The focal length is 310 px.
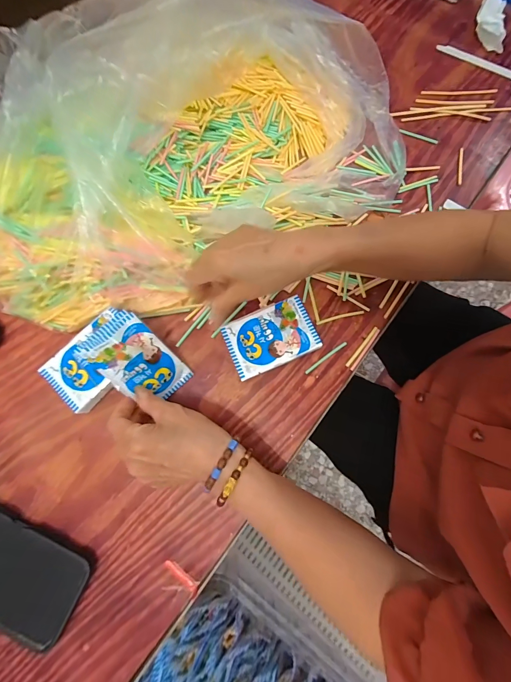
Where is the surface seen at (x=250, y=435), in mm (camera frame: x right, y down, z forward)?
(-3, 101, 377)

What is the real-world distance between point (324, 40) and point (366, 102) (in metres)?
0.103

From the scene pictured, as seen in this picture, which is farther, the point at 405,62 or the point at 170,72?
the point at 405,62

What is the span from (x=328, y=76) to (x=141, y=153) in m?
0.285

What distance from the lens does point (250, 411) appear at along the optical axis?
380mm

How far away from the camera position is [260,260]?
0.272 metres

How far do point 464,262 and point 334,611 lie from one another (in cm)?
33.9

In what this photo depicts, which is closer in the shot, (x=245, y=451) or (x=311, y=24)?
(x=245, y=451)

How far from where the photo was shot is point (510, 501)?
214 mm

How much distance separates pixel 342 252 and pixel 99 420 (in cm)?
33.4

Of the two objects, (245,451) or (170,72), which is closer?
(245,451)

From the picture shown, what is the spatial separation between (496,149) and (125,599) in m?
0.752

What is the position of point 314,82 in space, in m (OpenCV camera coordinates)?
(0.087, -0.379, 0.390)

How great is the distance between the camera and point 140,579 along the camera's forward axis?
1.207 ft

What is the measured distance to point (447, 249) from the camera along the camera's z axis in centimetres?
28.5

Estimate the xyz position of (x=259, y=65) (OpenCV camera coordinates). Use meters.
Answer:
(0.007, -0.435, 0.421)

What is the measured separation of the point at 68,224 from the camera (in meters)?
0.374

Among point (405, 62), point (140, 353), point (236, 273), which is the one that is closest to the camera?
point (236, 273)

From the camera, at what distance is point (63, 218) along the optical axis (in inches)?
14.86

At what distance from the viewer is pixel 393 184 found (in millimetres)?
393

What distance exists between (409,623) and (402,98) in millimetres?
639

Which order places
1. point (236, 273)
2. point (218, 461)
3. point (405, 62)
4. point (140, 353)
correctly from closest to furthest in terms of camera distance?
point (236, 273) → point (218, 461) → point (140, 353) → point (405, 62)

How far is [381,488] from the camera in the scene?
46.5 cm
